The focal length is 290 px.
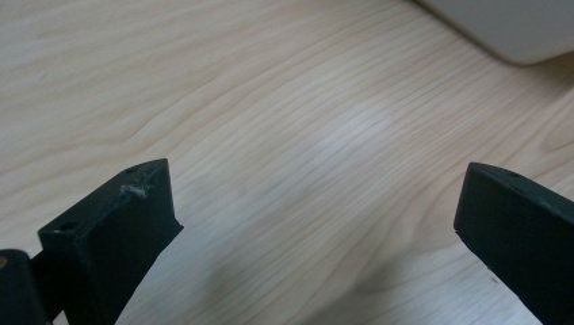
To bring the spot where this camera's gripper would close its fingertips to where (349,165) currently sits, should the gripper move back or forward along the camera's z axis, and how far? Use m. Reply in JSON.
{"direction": "forward", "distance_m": 0.026}

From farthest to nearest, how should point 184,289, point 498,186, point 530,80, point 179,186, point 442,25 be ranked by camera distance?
point 442,25
point 530,80
point 179,186
point 184,289
point 498,186

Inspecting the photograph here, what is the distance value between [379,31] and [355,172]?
0.105 meters

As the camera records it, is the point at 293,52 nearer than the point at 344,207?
No

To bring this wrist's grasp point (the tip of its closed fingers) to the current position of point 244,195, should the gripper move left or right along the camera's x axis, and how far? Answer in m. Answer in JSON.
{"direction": "left", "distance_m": 0.029}

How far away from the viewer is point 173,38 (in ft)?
0.612

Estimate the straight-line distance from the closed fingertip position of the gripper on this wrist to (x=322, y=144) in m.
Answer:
0.037

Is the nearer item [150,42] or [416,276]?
[416,276]

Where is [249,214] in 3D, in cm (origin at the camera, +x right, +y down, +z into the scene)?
(-1.6, 2.2, 12.8)

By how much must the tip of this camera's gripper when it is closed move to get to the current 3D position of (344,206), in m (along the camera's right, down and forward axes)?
(0.016, 0.012, 0.015)

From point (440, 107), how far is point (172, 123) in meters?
0.142

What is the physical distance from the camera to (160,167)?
81mm

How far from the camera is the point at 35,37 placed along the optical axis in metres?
0.188

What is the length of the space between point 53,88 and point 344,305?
0.625ft

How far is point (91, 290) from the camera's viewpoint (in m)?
0.059

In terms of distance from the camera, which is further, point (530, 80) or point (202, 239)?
point (530, 80)

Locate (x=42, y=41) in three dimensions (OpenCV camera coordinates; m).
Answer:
(-0.156, -0.077, 0.186)

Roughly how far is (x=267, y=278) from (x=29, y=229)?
4.15 inches

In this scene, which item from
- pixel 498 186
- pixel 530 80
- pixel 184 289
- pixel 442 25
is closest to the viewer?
pixel 498 186

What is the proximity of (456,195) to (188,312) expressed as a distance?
0.122m

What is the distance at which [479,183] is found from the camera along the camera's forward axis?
69 mm

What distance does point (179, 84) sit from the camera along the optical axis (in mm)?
167

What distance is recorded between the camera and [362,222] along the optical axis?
12.5 cm

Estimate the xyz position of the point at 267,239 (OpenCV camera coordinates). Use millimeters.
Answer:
(-8, 32, 122)

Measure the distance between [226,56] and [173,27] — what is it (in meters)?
0.047

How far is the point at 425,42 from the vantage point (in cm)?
18.2

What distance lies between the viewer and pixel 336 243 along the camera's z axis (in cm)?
12.1
